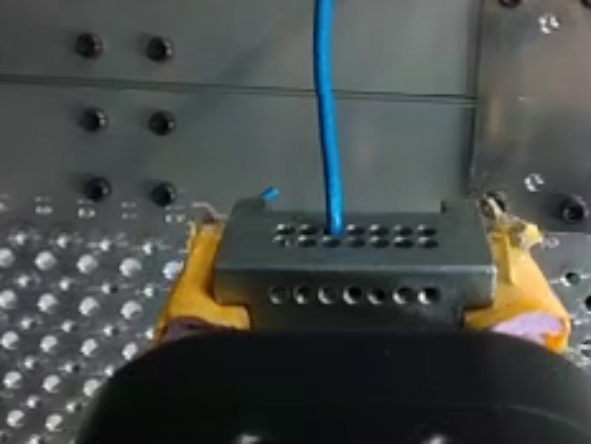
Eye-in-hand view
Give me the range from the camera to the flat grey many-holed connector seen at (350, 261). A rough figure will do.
5 in
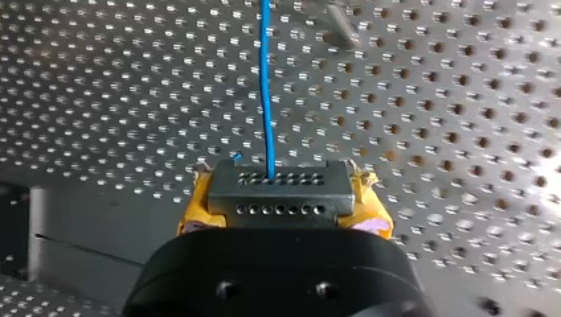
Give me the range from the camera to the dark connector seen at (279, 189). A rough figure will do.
5 in
